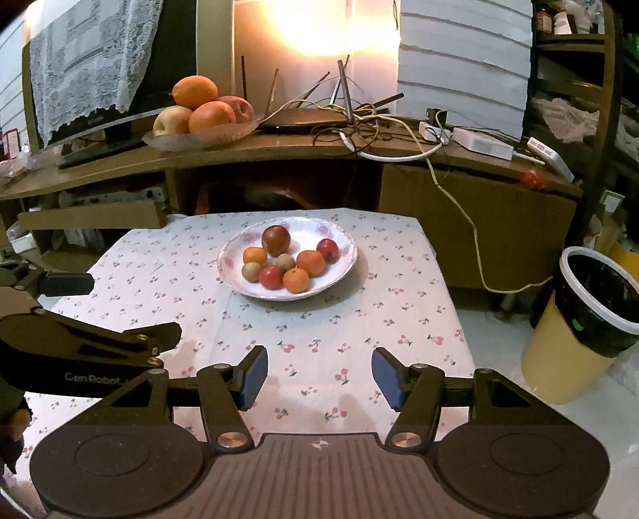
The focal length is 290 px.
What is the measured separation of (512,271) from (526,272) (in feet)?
0.13

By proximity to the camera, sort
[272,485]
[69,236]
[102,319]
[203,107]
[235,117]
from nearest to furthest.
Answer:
[272,485]
[102,319]
[203,107]
[235,117]
[69,236]

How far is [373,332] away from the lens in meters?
0.30

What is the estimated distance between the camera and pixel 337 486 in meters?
0.04

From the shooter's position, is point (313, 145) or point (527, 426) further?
point (313, 145)

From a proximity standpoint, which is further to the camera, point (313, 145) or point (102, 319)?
point (313, 145)

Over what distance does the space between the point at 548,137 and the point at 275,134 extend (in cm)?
65.5

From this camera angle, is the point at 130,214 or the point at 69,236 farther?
the point at 69,236

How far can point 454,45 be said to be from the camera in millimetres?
520

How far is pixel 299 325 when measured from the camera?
31.3 centimetres

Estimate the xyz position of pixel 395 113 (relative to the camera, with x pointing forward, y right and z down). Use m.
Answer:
(0.677, 0.195, -0.444)

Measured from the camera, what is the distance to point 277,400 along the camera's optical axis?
0.798ft

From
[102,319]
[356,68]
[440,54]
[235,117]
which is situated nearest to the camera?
[102,319]

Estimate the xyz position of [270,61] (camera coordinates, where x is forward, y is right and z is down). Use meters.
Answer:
(0.649, -0.140, -0.613)

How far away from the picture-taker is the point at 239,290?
12.39 inches

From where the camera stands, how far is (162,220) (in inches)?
19.75

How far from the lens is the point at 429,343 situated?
0.933 ft

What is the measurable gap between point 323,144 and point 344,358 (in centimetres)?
34.1

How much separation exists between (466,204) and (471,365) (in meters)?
0.32

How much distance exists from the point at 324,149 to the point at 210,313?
306 millimetres

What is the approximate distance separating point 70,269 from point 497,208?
1.07 meters

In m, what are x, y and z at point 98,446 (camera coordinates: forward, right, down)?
(0.042, -0.047, 0.035)

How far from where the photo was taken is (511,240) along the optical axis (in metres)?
0.49
